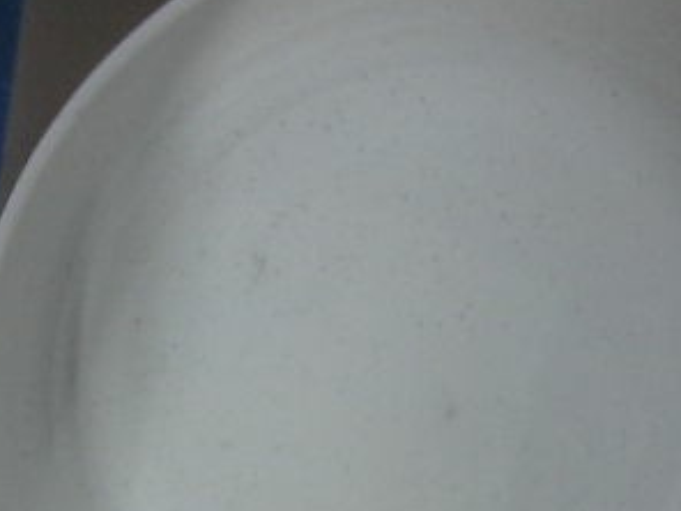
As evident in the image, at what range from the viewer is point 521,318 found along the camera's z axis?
0.23 metres

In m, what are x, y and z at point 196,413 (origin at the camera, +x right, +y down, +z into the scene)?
(-0.031, 0.034, 0.229)

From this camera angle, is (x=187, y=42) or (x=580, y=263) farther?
(x=580, y=263)

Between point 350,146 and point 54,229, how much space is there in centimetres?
6.2

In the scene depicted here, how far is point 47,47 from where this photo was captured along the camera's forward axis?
22.3 centimetres

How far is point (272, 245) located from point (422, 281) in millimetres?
33

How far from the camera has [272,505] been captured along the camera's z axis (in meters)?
0.23

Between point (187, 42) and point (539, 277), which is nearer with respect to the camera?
point (187, 42)

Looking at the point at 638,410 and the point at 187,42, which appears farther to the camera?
the point at 638,410

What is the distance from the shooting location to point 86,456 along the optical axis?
224 mm

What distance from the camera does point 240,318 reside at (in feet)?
0.75

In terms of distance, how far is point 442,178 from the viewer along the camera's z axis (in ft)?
0.74

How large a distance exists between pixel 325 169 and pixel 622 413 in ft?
0.28

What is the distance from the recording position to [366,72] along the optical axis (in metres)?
0.22

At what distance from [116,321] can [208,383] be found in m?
0.02

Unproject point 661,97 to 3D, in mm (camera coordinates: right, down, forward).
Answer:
(64, -31, 223)

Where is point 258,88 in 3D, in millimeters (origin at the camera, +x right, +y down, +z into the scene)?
(-16, -33, 218)

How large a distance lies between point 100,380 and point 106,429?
11 millimetres

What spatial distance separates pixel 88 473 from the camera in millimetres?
225

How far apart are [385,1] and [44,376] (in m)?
0.10

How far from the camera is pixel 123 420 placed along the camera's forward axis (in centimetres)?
22.7
